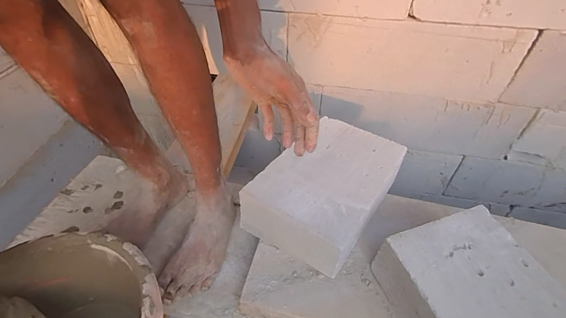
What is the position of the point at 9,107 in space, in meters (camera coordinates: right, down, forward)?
(-0.643, -0.120, 0.707)

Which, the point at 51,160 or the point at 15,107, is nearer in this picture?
the point at 15,107

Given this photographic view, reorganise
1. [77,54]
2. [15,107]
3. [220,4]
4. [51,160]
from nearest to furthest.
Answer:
[220,4]
[77,54]
[15,107]
[51,160]

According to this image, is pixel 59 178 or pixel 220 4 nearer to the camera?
pixel 220 4

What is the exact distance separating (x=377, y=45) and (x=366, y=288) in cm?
62.0

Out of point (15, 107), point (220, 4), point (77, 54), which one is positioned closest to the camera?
point (220, 4)

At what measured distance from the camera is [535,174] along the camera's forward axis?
105.0cm

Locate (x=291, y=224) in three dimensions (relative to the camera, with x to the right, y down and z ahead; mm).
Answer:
(14, 108, 495)

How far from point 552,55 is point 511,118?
0.613 feet

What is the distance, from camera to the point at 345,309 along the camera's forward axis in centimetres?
48.7

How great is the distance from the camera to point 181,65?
1.313 feet

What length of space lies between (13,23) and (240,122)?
2.190 ft

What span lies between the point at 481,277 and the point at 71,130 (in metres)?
1.044

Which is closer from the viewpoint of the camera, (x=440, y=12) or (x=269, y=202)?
(x=269, y=202)

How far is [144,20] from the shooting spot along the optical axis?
35.5 cm

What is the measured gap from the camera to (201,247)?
549mm

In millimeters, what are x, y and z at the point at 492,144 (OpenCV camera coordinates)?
(670, -46, 973)

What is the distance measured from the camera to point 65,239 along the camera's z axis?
43.5 cm

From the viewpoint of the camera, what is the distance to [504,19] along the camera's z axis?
737 millimetres

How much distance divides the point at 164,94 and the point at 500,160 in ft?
3.555

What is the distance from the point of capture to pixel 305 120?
358 millimetres

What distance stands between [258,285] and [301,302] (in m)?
0.076

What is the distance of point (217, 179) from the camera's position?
562mm
